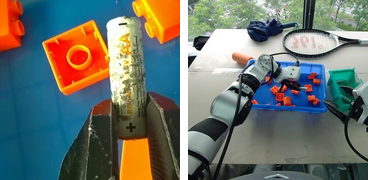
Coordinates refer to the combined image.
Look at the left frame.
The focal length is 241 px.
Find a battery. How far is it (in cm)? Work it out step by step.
Position in the image: (126, 81)
Endpoints: (123, 16), (131, 137)
Size in pixels = √((131 − 123)² + (137 − 16)²) = 121 px
Actual size ≈ 4.8 cm
Distance = focal length × actual size ÷ size in pixels = 241 × 4.8 ÷ 121 = 9.6 cm
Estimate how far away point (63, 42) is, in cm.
13.7
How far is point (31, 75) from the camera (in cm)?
14.3
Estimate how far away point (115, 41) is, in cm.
9.7
